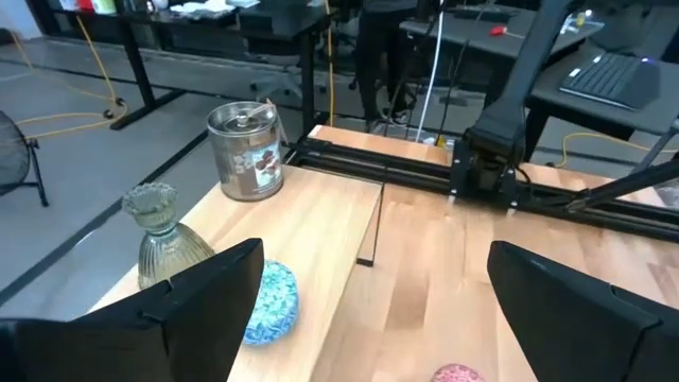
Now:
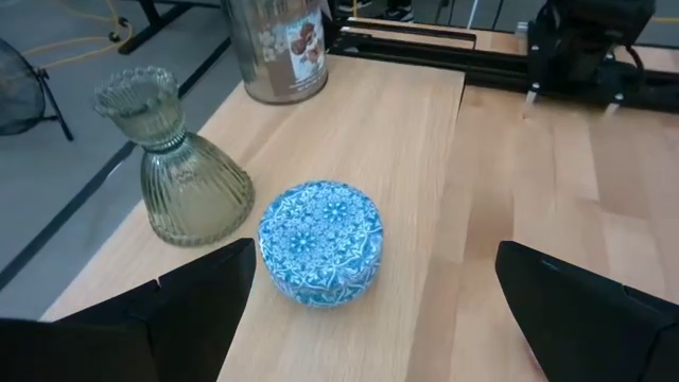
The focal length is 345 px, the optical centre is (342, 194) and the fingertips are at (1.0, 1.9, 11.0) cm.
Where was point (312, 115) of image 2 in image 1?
[267, 211]
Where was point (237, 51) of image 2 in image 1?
[216, 162]
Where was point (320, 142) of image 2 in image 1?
[270, 231]
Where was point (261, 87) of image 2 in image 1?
[232, 188]
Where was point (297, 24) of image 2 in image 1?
[260, 152]
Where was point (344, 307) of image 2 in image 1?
[267, 345]
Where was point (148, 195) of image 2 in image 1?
[142, 263]
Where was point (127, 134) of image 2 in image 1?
[139, 223]
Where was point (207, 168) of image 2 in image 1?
[186, 246]
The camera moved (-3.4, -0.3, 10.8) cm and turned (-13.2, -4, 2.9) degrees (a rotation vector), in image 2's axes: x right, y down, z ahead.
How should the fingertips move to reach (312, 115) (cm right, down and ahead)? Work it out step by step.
Match in image 1: (267, 211)
Lens distortion: small
Corrected for the turn = (267, 211) rotated by (13.2, 4, -2.9) degrees = (290, 134)
Parallax in x = 290 - 312 = -22 px
Pixels from centre = 290 - 342 = -52 px
Depth = (focal length × move right - pixels from centre × move ahead) / parallax = (345 × (-3.4) - (-52) × 10.8) / (-22) = (-1173 - (-561.6)) / (-22) = -611.4 / (-22) = 27.8 cm
Right of the camera = (x - centre x) × depth / focal length = (312 - 342) × 27.8 / 345 = -2.4 cm
Down from the camera = (y - centre y) × depth / focal length = (115 - 194) × 27.8 / 345 = -6.4 cm
From the fingertips = (right, down, depth) - fingertips = (-2.4, -6.4, 27.8) - (1.0, 1.9, 11.0) = (-3.4, -8.3, 16.8) cm
Between the fingers? no
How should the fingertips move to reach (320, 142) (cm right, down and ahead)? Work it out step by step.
Match in image 1: (270, 231)
Lens distortion: small
Corrected for the turn = (270, 231) rotated by (13.2, 4, -2.9) degrees = (295, 154)
Parallax in x = 295 - 320 = -25 px
Pixels from centre = 295 - 342 = -47 px
Depth = (focal length × move right - pixels from centre × move ahead) / parallax = (345 × (-3.4) - (-47) × 10.8) / (-25) = (-1173 - (-507.6)) / (-25) = -665.4 / (-25) = 26.6 cm
Right of the camera = (x - centre x) × depth / focal length = (320 - 342) × 26.6 / 345 = -1.7 cm
Down from the camera = (y - centre y) × depth / focal length = (142 - 194) × 26.6 / 345 = -4.0 cm
From the fingertips = (right, down, depth) - fingertips = (-1.7, -4.0, 26.6) - (1.0, 1.9, 11.0) = (-2.7, -5.9, 15.6) cm
Between the fingers? no
